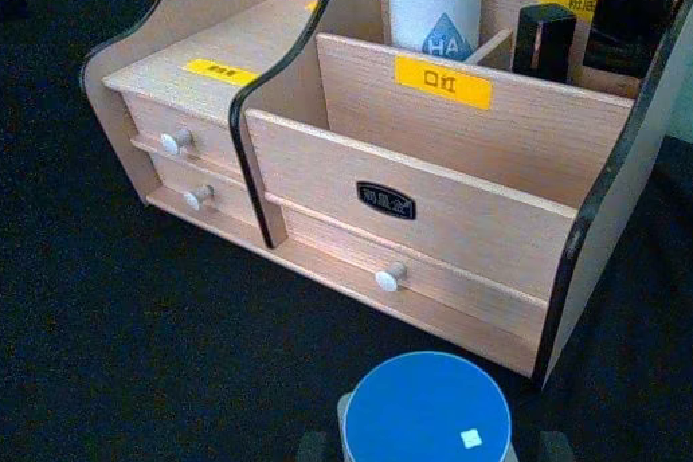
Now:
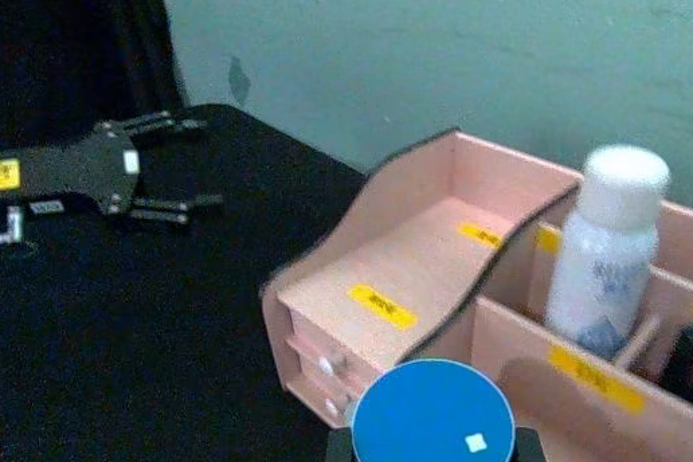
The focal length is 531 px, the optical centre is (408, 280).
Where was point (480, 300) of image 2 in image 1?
[319, 36]
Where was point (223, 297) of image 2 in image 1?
[69, 139]
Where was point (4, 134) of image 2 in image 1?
out of view
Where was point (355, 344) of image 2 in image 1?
[194, 105]
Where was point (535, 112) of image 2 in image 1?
out of view
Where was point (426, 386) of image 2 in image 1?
moved
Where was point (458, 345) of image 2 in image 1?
[307, 92]
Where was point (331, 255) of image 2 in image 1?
[162, 38]
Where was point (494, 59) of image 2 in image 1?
out of view
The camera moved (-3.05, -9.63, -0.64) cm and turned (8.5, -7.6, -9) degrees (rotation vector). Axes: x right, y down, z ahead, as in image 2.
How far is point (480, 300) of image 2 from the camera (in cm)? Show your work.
Same point in image 1: (319, 36)
Lens distortion: small
Without the rotation = (319, 36) rotated by (-8.5, 7.6, 9) degrees = (424, 123)
Disparity in y = 123 − 300 = -177 px
Pixels from centre = 123 − 280 = -157 px
Depth = (focal length × move down − pixels from centre × move ahead) / disparity = (531 × (-9.63) − (-157) × (-0.64)) / (-177) = (-5113.53 − 100.48) / (-177) = -5214.01 / (-177) = 29.5 cm
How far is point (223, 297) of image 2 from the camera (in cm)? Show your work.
Same point in image 1: (69, 139)
Lens distortion: small
Without the rotation = (69, 139) rotated by (-8.5, 7.6, 9) degrees = (187, 186)
Disparity in y = 186 − 297 = -111 px
Pixels from centre = 186 − 280 = -94 px
Depth = (focal length × move down − pixels from centre × move ahead) / disparity = (531 × (-9.63) − (-94) × (-0.64)) / (-111) = (-5113.53 − 60.16) / (-111) = -5173.69 / (-111) = 46.6 cm
